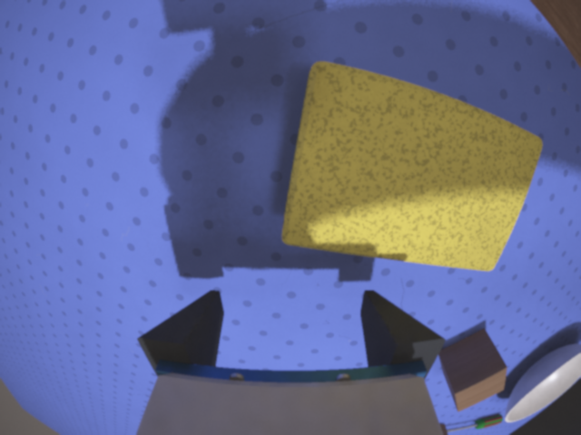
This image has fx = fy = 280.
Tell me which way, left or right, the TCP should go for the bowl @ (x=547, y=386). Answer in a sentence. To grasp the bowl @ (x=547, y=386), the jaws have to slide right.
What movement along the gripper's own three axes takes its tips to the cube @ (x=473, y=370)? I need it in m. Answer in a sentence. Relative to the gripper's fingertips, the cube @ (x=473, y=370) is positioned 0.129 m to the right, 0.068 m down and 0.009 m back.
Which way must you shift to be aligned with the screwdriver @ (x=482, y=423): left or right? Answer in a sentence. To grasp the screwdriver @ (x=482, y=423), the jaws have to slide right.
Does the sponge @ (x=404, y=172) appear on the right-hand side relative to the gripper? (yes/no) yes
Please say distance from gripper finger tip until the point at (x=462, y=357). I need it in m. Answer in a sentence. Measured at the fingertips, my distance to the point at (x=462, y=357) is 0.144 m.
